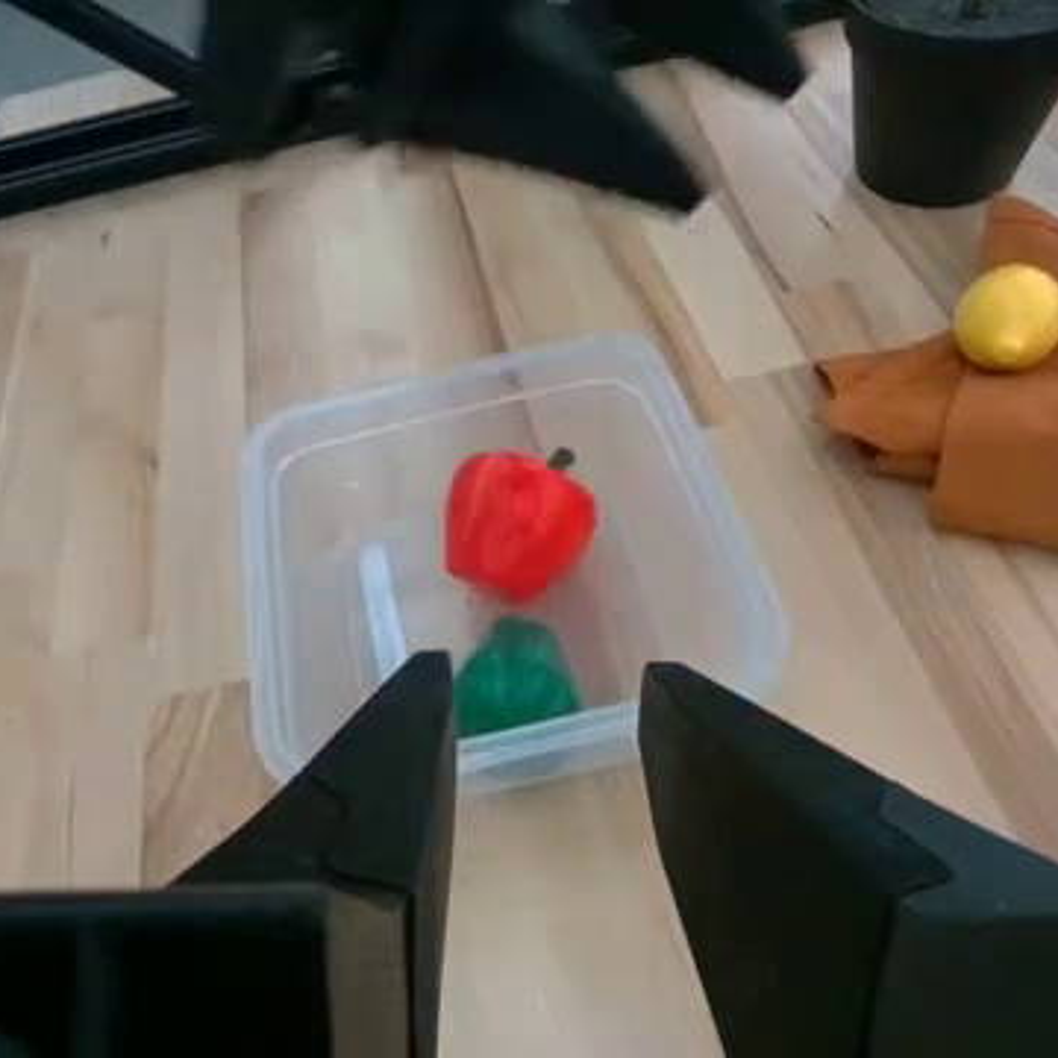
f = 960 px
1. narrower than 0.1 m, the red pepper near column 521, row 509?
yes
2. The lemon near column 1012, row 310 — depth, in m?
0.400
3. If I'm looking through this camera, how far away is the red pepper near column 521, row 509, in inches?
14.0
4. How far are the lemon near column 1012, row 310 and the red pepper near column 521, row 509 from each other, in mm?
232
